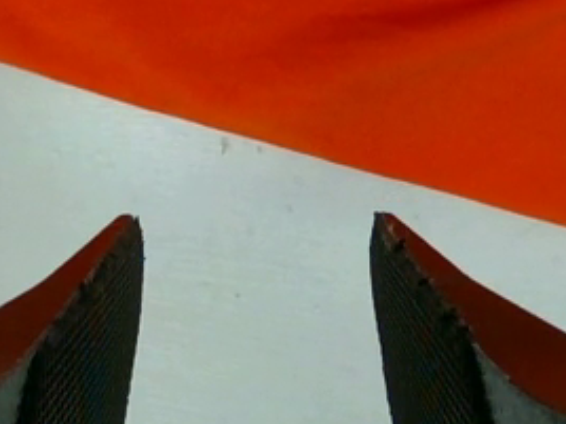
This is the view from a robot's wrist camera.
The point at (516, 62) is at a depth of 11 inches.
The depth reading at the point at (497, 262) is 13 inches.
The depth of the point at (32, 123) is 14 inches.
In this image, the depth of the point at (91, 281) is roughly 4 inches.
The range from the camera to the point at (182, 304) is 15 inches.
